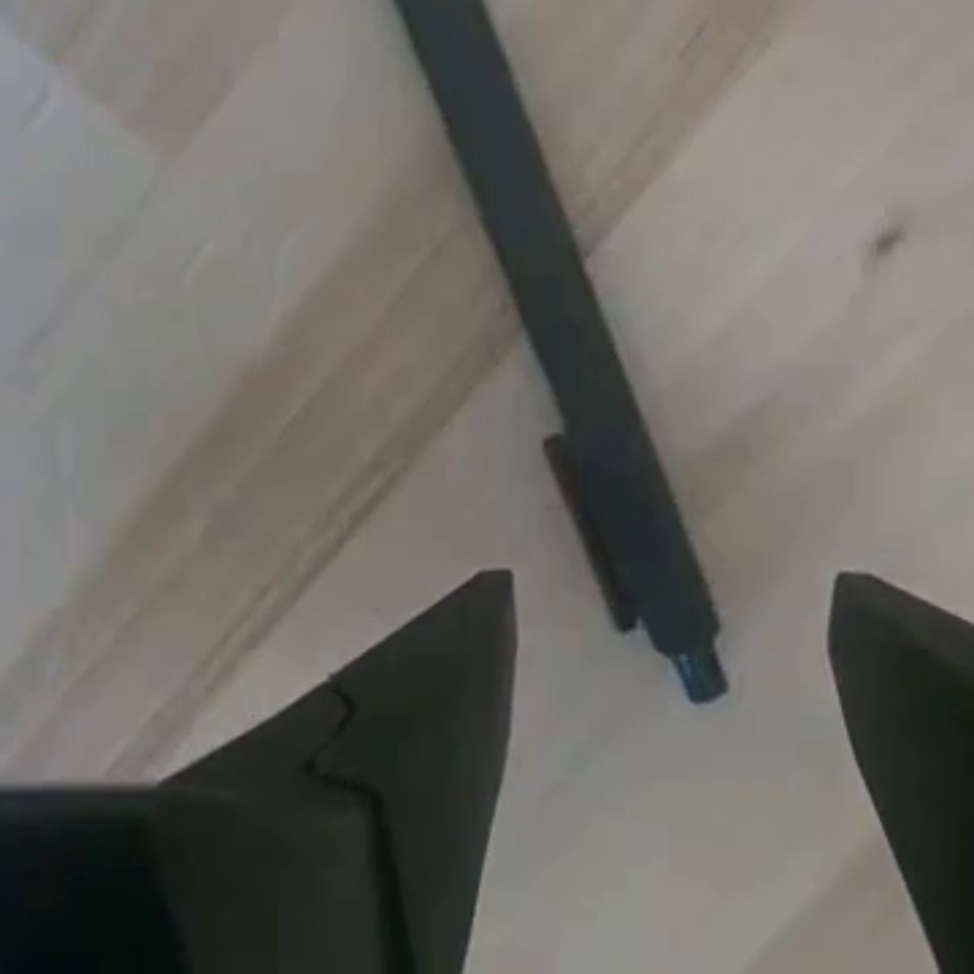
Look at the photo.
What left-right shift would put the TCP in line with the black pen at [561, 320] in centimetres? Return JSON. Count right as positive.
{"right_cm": -1.3}
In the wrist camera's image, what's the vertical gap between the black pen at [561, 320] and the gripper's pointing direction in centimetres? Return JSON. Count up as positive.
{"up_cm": 3.6}
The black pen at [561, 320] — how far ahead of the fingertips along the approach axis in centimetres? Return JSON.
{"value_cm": 1.6}
